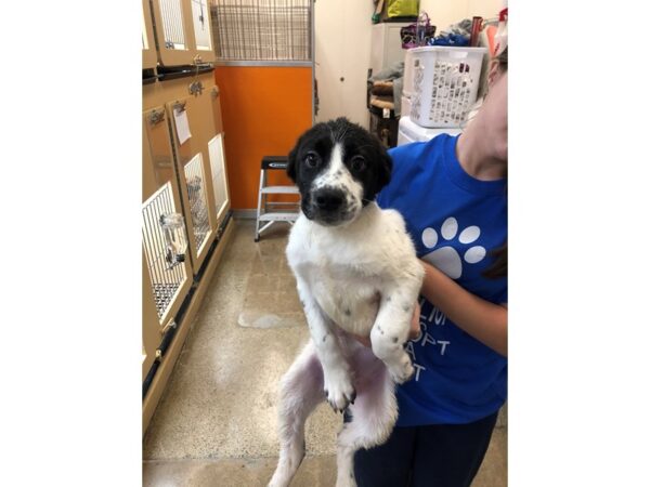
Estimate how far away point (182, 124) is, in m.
2.40
